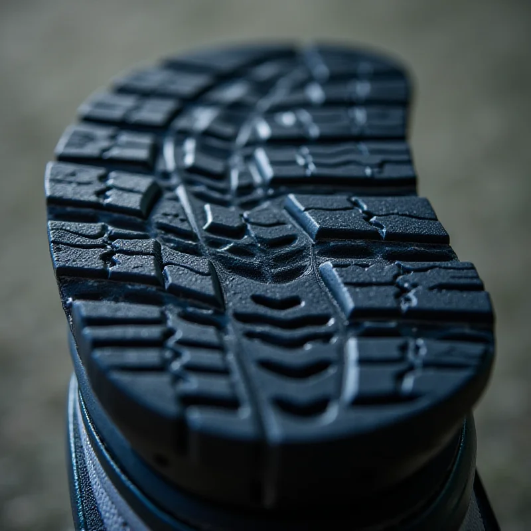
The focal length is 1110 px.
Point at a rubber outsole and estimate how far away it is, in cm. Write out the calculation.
Pixel: (265, 275)
Edge pixels: (152, 69), (381, 490)
Span in pixels = √((381 - 152)² + (490 - 69)²) = 479 px
Actual span ≈ 11.5 cm
Distance from the camera = focal length × actual span / span in pixels = 1110 × 11.5 / 479 = 26.6 cm
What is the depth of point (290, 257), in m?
0.285
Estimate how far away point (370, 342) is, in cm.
24.6
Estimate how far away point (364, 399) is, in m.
0.232
